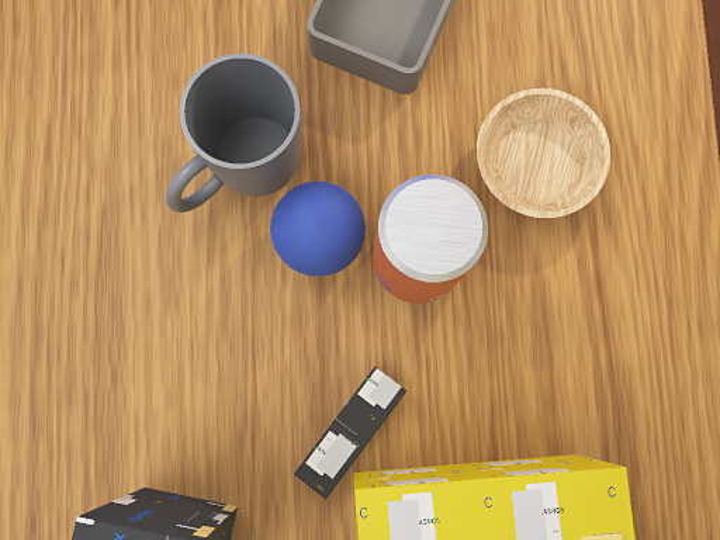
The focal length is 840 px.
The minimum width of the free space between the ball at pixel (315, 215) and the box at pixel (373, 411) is 7.1 centimeters.
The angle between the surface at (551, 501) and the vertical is 90°.
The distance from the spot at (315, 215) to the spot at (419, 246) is 9.0 centimeters.
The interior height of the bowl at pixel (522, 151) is 2.3 centimeters.
